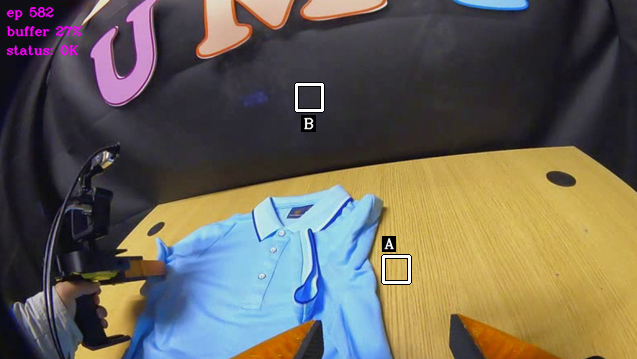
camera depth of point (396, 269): 25.6 cm
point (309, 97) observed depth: 45.6 cm
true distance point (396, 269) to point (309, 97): 35.9 cm
